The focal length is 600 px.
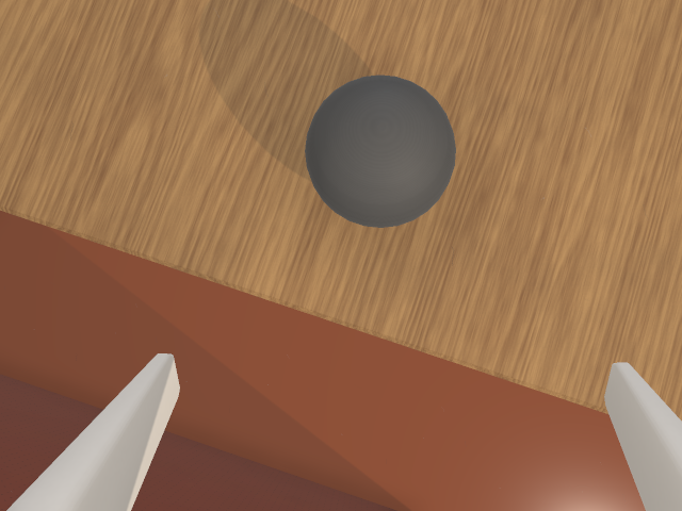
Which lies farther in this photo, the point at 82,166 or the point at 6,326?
the point at 6,326

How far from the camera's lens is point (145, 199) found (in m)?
0.277

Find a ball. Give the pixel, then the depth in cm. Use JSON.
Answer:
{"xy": [380, 151], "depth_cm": 21.2}

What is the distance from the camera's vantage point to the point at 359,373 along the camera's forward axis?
1047 mm

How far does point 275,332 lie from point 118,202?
803 mm

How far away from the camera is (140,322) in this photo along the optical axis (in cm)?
107.9

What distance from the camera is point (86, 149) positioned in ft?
0.923

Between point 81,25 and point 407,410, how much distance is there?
86.8cm

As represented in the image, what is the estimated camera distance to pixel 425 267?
0.872ft

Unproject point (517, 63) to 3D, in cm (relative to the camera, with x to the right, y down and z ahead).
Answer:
(8.3, -9.1, 27.6)

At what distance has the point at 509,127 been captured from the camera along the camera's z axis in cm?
27.2

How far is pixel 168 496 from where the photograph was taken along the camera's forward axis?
2.476 feet

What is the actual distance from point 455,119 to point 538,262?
0.076 metres

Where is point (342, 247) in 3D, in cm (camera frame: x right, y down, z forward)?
(0.1, -0.4, 26.9)

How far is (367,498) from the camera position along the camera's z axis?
3.339 feet

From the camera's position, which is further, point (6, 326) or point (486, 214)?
point (6, 326)

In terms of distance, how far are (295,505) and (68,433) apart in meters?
0.338
